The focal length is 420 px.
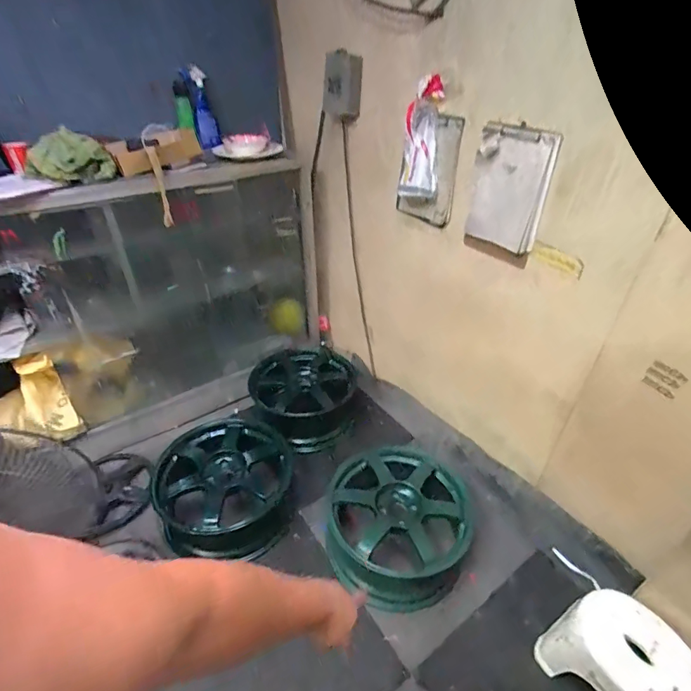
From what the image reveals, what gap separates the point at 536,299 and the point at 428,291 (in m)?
0.55

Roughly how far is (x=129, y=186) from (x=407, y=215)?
0.98 metres

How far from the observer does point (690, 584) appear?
1095 mm

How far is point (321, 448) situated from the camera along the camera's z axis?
1929 millimetres

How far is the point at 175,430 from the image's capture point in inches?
75.99

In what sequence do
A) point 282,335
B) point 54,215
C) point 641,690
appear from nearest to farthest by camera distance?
point 641,690 → point 54,215 → point 282,335

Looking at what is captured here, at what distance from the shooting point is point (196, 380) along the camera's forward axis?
192.8 centimetres

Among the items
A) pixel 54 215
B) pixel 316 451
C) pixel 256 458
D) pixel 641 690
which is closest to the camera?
pixel 641 690

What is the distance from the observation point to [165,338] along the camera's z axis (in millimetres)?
1758

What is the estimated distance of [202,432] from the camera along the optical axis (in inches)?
65.60

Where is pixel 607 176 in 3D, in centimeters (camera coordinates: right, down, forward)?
(63.0, -40.7, 101.6)

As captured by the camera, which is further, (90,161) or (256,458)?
(256,458)

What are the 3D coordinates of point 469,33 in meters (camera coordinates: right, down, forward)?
(0.342, -0.859, 1.163)

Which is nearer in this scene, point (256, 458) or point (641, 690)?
point (641, 690)

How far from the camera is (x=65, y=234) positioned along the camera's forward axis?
1.41 meters

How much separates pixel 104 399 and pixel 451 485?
1433 mm

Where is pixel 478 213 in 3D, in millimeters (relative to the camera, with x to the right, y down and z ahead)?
(430, -426, 1365)

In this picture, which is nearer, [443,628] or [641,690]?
[641,690]

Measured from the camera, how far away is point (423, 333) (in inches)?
74.93

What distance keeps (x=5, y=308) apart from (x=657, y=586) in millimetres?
2288

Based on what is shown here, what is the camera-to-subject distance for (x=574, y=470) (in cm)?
135.8

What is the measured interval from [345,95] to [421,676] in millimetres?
1998

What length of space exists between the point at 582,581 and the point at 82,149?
2.08m
